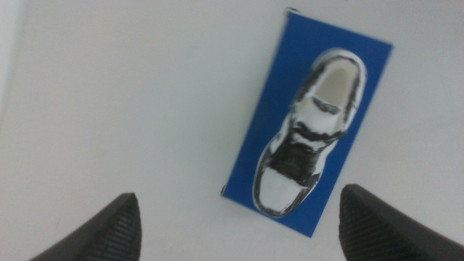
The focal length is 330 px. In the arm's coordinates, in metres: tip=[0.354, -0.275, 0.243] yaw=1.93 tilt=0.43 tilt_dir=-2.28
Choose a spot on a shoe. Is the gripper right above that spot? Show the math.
Shoe: pixel (320, 117)
Spot straight below the gripper: (281, 167)
Offset right in the image ≈ 0.033 m
Offset up in the image ≈ 0.041 m
Image right, in the arm's axes = (cos(yaw), sin(yaw)) = (cos(1.93), sin(1.93)) = (-0.352, 0.936)
Image up, in the arm's axes = (-sin(yaw), cos(yaw)) = (-0.936, -0.352)
Move = offset right × image right + offset up × image up = 0.033 × (-0.352, 0.936) + 0.041 × (-0.936, -0.352) = (-0.050, 0.016) m
Goal = tip + move = (0.354, -0.275) + (-0.050, 0.016) = (0.304, -0.259) m
Distance to move = √((-0.050)² + 0.016²) = 0.052 m
Lined up (within 0.02 m)? 0.052 ≥ 0.02, so no
